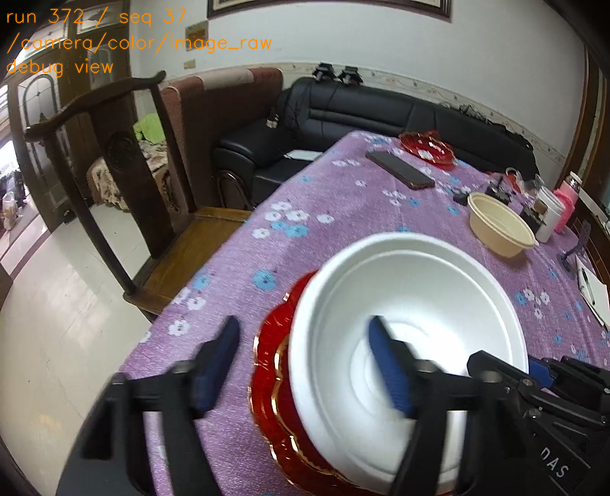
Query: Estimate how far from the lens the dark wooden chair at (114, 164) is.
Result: roughly 0.398m
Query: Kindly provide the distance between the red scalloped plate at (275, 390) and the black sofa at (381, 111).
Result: roughly 1.496m
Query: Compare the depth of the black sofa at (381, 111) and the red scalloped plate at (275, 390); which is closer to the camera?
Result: the red scalloped plate
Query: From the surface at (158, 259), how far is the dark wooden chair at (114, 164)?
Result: roughly 0.308m
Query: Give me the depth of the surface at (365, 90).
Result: roughly 1.177m
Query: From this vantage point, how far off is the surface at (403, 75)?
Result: roughly 1.125m
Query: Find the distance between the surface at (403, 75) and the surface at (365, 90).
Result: roughly 0.328m
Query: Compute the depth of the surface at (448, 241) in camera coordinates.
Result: roughly 0.295m
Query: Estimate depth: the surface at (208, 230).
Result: roughly 0.695m
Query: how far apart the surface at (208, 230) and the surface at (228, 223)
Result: roughly 0.069m
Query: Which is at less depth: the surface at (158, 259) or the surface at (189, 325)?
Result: the surface at (189, 325)
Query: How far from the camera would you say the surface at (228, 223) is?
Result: roughly 0.722m
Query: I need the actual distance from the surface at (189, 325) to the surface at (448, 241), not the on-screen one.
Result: roughly 0.340m
